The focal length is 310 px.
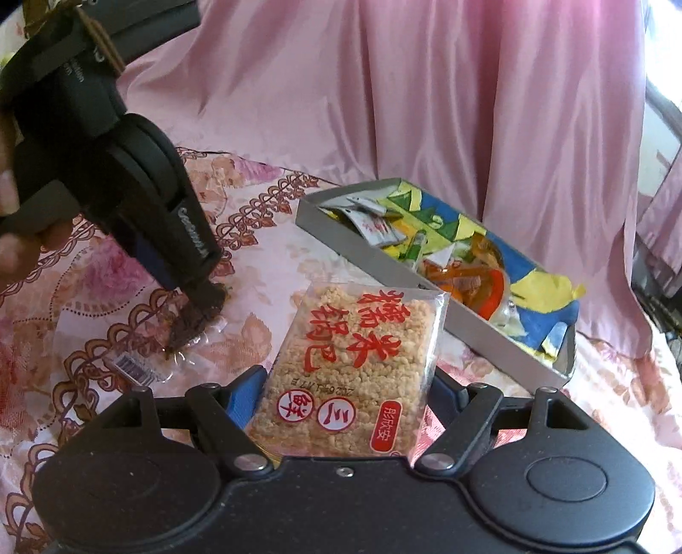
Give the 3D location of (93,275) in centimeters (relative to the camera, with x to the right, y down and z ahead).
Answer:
(-20.3, -1.5, 19.9)

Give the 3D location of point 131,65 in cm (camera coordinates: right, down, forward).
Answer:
(-40.1, -43.1, 37.9)

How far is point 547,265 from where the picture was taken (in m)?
0.50

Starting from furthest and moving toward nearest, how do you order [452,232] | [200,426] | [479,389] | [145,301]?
[452,232], [145,301], [479,389], [200,426]

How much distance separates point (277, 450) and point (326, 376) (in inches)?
1.39

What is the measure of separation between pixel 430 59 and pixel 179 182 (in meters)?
0.56

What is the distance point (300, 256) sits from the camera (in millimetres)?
321

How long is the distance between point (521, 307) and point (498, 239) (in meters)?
0.13

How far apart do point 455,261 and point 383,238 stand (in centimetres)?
8.3

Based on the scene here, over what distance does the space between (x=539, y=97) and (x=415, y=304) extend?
20.31 inches

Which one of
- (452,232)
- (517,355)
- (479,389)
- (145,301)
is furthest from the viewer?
(452,232)

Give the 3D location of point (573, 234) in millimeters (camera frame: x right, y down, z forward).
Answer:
(423, -111, 472)

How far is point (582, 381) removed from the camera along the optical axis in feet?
1.00

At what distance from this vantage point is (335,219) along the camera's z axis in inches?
13.36

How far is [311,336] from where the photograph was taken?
14.0 centimetres

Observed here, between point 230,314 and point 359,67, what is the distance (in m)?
0.49

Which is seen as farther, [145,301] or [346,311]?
[145,301]

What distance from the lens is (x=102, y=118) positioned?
72 millimetres

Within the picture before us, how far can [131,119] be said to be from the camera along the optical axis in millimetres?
81

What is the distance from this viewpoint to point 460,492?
0.155ft

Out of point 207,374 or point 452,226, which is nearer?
point 207,374

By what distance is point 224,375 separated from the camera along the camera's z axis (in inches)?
7.79

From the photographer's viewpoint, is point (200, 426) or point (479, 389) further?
point (479, 389)
